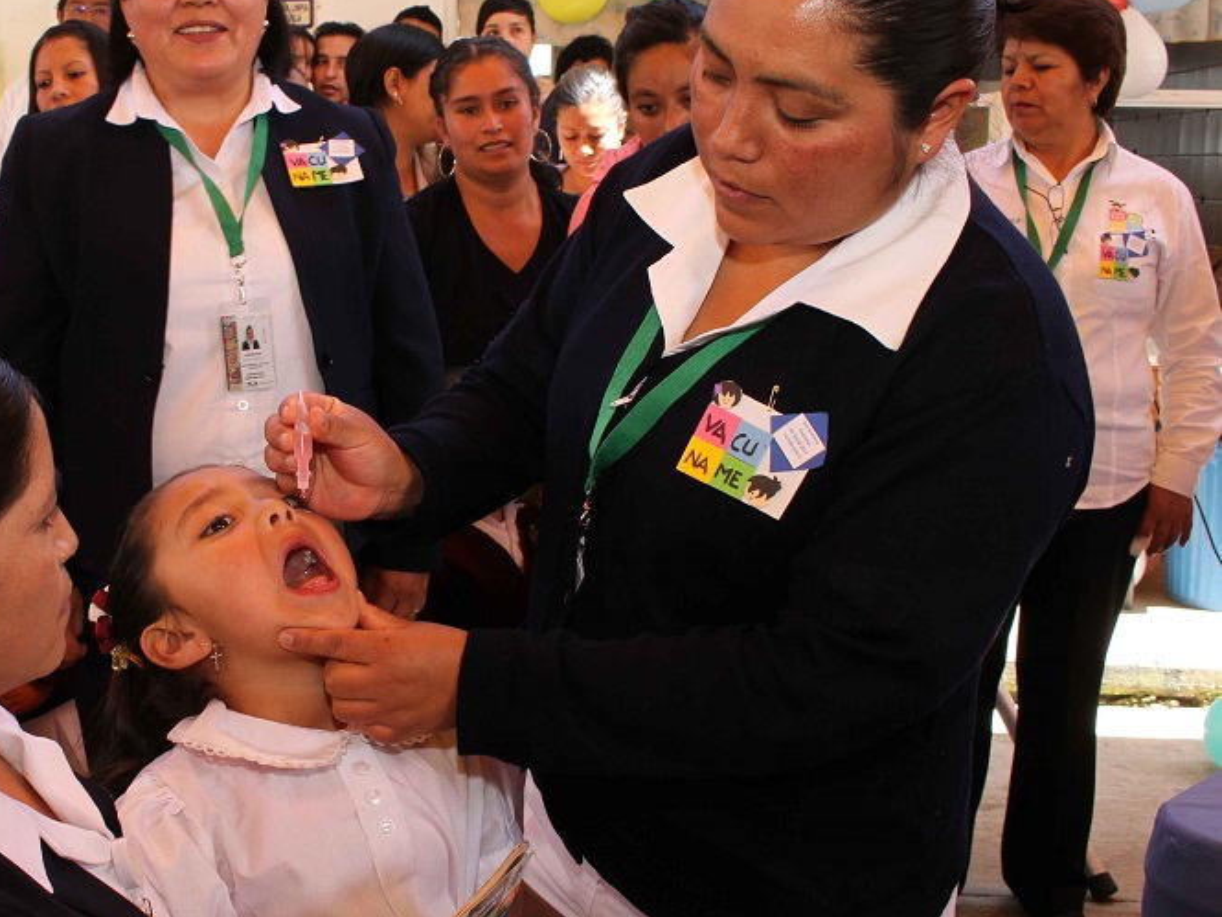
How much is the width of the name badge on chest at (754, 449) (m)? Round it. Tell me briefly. Just about 0.1m.
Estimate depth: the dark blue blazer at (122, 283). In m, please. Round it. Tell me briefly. 2.2m, roughly.
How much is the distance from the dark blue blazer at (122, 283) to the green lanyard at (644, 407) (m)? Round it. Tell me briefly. Close to 0.9m.
